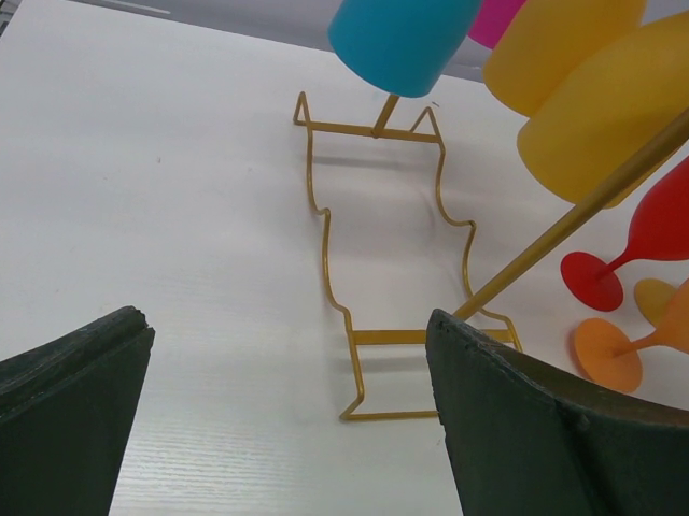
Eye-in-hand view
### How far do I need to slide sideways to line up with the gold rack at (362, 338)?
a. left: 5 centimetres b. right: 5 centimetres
b

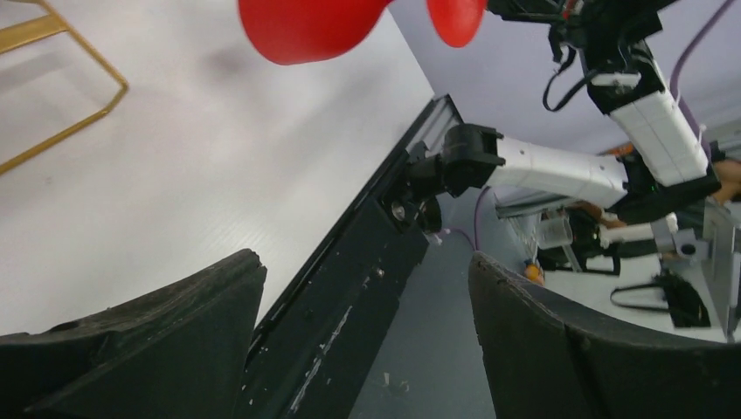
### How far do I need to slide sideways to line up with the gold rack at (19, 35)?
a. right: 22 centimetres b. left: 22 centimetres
b

